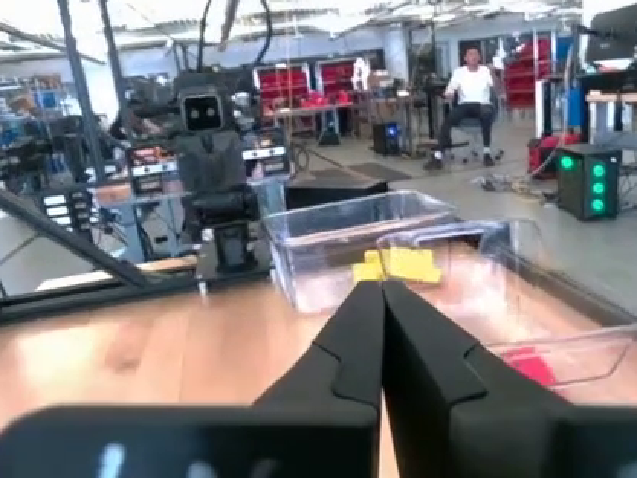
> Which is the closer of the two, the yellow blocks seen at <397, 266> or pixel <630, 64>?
The yellow blocks seen at <397, 266>
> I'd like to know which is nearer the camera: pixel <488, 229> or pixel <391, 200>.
Pixel <488, 229>
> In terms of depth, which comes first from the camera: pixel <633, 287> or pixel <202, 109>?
Pixel <202, 109>
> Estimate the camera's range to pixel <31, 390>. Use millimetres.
519 mm
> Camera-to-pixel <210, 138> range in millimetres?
555 mm
